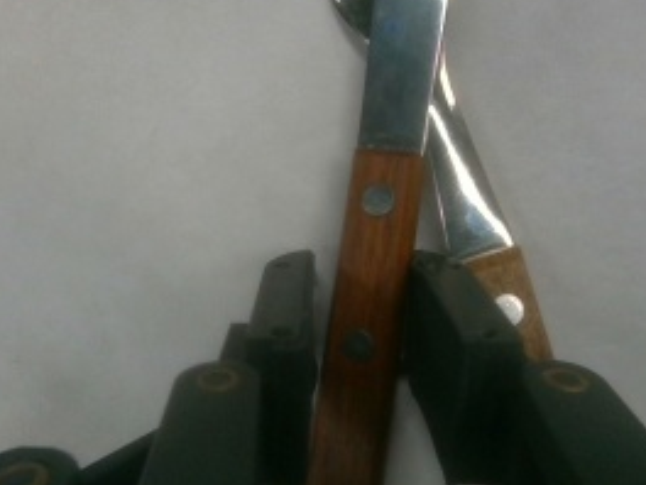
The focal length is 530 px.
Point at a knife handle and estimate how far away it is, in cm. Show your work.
Pixel: (360, 358)
Endpoints: (327, 348), (397, 358)
Span in pixels = sqrt((397 - 327)**2 + (358 - 348)**2) = 71 px
True span ~ 1.1 cm
Distance from the camera = focal length * true span / span in pixels = 530 * 1.1 / 71 = 8.2 cm
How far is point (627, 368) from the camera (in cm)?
10.9
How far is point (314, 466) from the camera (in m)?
0.084
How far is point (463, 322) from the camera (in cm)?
7.0
